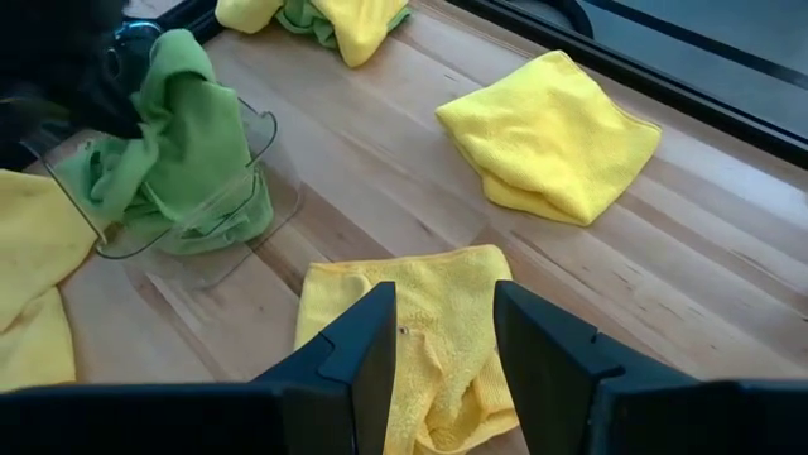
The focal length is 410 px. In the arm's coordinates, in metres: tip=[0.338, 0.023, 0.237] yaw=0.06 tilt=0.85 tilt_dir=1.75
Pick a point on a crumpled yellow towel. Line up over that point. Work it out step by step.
Crumpled yellow towel: pixel (417, 315)
Going straight down, the gripper lands at: (467, 390)
Error right in the picture ≈ -0.040 m
Error up in the picture ≈ 0.065 m
Picture right, in the arm's axes = (cos(yaw), sin(yaw)) = (cos(0.06), sin(0.06)) = (0.998, 0.060)
Picture up, in the arm's axes = (-sin(yaw), cos(yaw)) = (-0.060, 0.998)
Move = error right × picture right + error up × picture up = -0.040 × (0.998, 0.060) + 0.065 × (-0.060, 0.998) = (-0.044, 0.062) m
New position = tip + move = (0.338, 0.023) + (-0.044, 0.062) = (0.294, 0.085) m
Distance to move = √((-0.044)² + 0.062²) = 0.076 m
Lined up already (within 0.02 m)? 0.076 ≥ 0.02, so no
